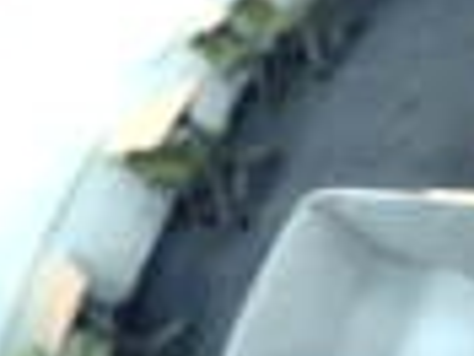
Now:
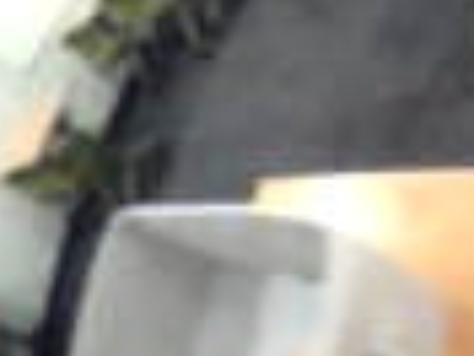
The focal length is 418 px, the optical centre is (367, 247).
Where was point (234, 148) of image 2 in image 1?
[348, 165]
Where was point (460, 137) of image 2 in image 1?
out of view
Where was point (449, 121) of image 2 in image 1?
out of view
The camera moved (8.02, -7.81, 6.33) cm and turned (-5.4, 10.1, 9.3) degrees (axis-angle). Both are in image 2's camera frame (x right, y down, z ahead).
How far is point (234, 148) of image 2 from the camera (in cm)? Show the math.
Same point in image 1: (348, 165)
Lens distortion: too large to triangulate
Estimated depth: about 178.6 cm
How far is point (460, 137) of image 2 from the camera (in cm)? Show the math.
Same point in image 1: out of view, so can't triangulate
Estimated depth: about 128.5 cm
